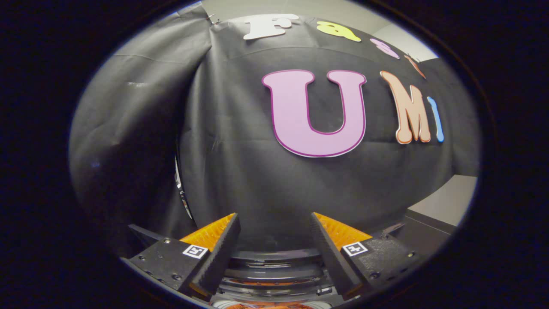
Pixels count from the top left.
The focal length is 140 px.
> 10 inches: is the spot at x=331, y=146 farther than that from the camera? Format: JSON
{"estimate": true}
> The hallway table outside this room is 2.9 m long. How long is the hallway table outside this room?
The hallway table is 2.9 m long.
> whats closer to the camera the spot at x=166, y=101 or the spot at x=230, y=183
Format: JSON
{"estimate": "spot at x=166, y=101"}
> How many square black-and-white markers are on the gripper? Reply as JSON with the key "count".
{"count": 2}
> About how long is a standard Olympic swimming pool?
A standard Olympic swimming pool is 50 metres long.
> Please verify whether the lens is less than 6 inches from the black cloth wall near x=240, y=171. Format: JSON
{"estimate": false}
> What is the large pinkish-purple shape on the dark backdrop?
The letter U
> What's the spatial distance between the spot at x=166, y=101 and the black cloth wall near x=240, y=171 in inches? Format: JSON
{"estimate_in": 11}
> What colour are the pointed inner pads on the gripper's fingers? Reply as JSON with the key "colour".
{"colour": "orange"}
